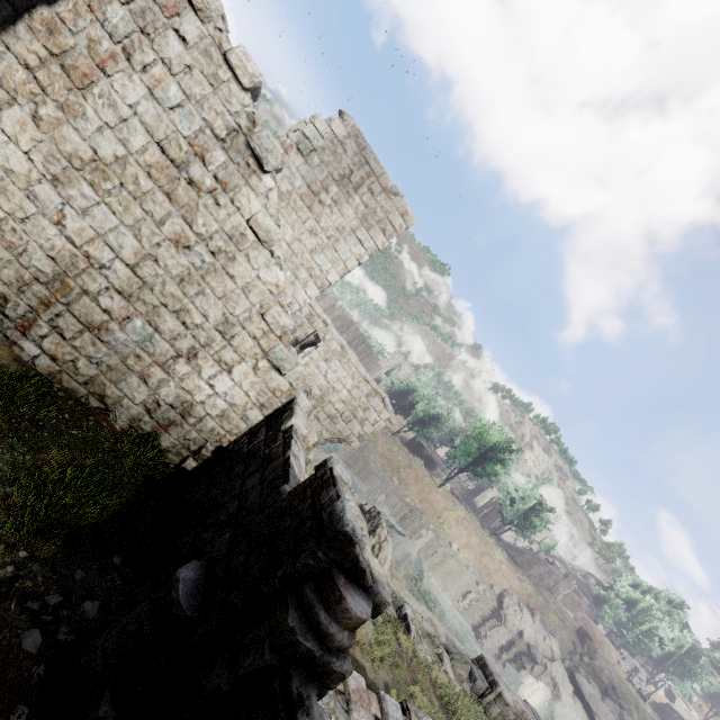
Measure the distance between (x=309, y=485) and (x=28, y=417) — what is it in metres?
5.23

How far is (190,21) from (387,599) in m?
9.47

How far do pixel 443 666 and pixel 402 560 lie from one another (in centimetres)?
1514

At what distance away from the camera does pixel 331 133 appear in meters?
11.7

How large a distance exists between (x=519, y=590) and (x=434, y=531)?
45.1 feet

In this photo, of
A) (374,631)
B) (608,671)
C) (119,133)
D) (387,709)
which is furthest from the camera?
(608,671)

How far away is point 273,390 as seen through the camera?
8.55 meters

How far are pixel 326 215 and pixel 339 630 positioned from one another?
1145 centimetres

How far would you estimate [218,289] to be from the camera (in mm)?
7570

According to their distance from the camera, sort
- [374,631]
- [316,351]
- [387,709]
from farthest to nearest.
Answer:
[316,351] > [374,631] > [387,709]

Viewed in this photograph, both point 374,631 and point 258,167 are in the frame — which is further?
point 374,631

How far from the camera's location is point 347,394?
1452 centimetres

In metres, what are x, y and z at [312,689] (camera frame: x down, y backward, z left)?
(3.12, -3.41, 0.45)

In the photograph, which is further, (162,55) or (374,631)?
(374,631)

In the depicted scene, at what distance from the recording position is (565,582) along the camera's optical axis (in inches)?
2114

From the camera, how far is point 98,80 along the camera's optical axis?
20.2 ft

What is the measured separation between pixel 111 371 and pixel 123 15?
6.31 meters

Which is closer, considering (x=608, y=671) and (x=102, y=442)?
(x=102, y=442)

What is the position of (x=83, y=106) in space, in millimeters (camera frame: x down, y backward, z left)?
(-4366, -6195, 4753)

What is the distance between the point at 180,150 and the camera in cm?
670

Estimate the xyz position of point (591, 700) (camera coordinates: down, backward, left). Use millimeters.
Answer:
(34622, -36625, -23520)

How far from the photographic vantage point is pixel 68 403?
7238 millimetres

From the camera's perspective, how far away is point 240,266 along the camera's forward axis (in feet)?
24.7
